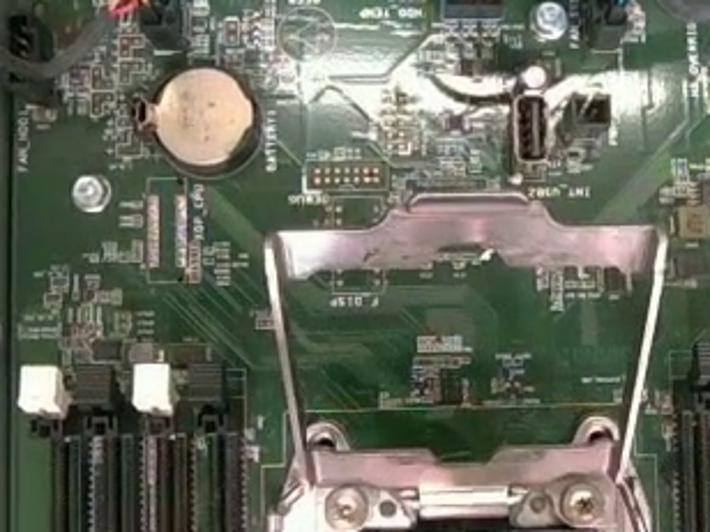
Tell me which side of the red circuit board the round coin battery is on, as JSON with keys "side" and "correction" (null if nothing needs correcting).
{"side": "left", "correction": "The circuit board is green, not red."}
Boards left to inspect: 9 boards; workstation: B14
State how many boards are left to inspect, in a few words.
9 boards left
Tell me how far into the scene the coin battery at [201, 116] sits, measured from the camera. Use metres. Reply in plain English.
Looking through the camera, the coin battery at [201, 116] is about 0.181m away.
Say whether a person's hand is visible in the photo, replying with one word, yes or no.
No
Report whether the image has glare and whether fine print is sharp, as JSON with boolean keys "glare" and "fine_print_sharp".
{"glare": true, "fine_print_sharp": false}
